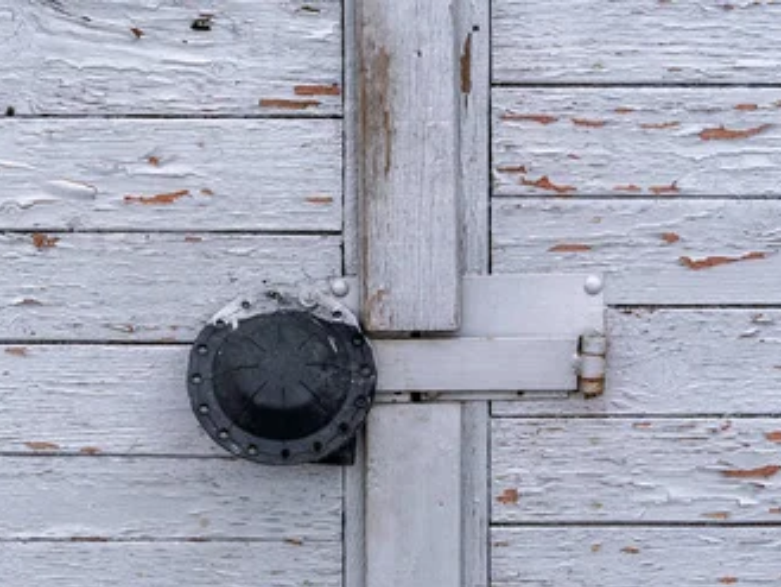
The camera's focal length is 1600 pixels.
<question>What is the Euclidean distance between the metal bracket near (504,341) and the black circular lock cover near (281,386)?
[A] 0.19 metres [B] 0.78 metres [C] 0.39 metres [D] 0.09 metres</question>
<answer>A</answer>
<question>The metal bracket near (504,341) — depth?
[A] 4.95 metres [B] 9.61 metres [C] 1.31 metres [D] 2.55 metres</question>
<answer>C</answer>
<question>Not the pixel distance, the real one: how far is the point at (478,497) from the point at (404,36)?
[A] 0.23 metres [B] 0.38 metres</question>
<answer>B</answer>
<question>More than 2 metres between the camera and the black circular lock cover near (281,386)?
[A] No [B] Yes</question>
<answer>A</answer>
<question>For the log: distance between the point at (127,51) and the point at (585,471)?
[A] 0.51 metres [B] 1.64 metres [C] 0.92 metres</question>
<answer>A</answer>
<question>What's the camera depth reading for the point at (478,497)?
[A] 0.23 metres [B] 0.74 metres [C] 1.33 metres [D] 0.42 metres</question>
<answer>C</answer>
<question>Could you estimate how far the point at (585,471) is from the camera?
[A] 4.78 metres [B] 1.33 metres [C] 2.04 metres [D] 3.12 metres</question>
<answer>B</answer>
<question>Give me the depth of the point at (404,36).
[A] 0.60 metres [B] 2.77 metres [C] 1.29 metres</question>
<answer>C</answer>
